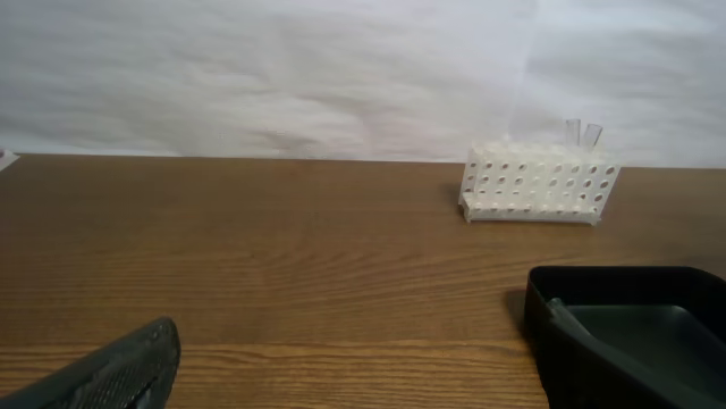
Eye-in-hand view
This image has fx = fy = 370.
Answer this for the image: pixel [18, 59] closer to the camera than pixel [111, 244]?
No.
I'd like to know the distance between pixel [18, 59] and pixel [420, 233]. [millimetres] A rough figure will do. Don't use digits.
Six hundred forty-three millimetres.
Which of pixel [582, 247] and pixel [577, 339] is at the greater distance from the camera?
Pixel [582, 247].
